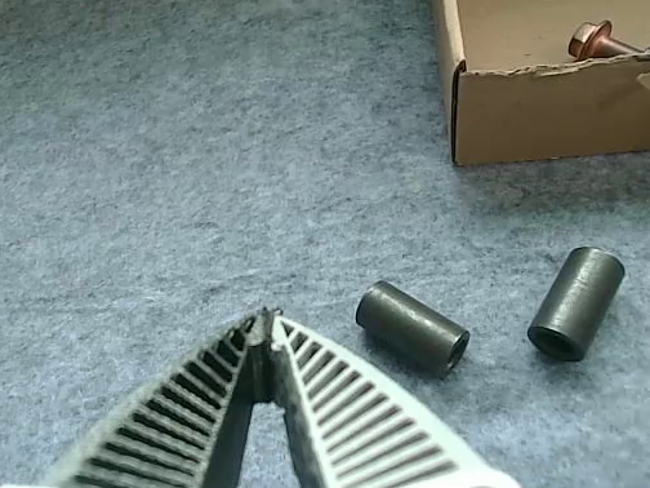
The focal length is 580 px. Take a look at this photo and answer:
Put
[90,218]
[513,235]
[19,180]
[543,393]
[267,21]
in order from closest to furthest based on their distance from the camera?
[543,393] → [513,235] → [90,218] → [19,180] → [267,21]

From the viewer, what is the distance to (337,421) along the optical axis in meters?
0.097

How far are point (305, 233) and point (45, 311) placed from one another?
111 mm

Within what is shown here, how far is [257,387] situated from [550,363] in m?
0.112

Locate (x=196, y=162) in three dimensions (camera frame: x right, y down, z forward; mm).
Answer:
(-60, -38, 270)

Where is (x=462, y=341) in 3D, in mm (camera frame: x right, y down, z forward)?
(43, 31, 186)

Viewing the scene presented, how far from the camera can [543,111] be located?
21.2 centimetres

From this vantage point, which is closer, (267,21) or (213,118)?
(213,118)

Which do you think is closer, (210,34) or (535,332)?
(535,332)

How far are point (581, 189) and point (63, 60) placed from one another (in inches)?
11.38

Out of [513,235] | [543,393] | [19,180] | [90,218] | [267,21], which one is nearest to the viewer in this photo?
[543,393]

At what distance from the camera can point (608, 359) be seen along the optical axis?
0.614 ft

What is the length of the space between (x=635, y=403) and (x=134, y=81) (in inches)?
10.80

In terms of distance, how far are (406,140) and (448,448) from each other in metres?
0.186

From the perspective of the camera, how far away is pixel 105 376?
0.701 feet

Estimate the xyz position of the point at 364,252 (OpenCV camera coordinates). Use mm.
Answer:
(15, 3, 225)

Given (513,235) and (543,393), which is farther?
(513,235)

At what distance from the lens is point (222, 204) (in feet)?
0.826

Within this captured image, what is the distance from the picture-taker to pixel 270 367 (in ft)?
0.386

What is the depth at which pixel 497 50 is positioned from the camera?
273 millimetres

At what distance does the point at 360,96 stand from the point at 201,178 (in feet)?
0.277

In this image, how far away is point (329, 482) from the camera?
0.083m

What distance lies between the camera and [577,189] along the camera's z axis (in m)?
0.226
